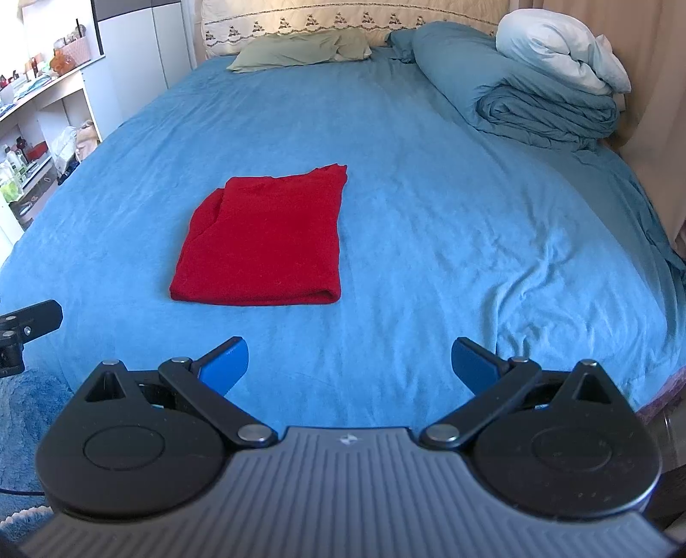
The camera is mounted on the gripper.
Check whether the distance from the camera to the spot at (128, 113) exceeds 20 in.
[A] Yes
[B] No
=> [A] Yes
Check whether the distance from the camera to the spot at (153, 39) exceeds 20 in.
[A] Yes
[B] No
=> [A] Yes
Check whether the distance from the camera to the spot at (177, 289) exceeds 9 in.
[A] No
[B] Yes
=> [B] Yes
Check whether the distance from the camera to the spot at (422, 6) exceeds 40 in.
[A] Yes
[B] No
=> [A] Yes
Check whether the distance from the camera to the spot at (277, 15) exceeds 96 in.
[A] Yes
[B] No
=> [B] No
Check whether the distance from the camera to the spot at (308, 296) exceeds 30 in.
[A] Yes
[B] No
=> [B] No
